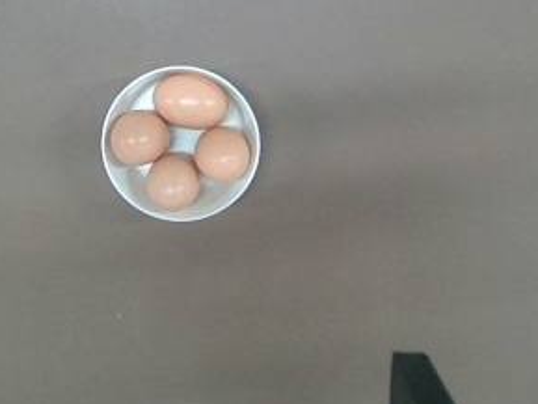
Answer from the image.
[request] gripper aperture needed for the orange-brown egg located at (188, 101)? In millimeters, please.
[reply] About 56 millimeters
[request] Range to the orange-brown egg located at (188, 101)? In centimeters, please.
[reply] About 54.2 centimeters
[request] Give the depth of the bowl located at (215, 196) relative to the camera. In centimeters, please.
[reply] About 55.8 centimeters
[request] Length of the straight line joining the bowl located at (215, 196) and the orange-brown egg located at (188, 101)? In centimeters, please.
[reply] About 7.7 centimeters
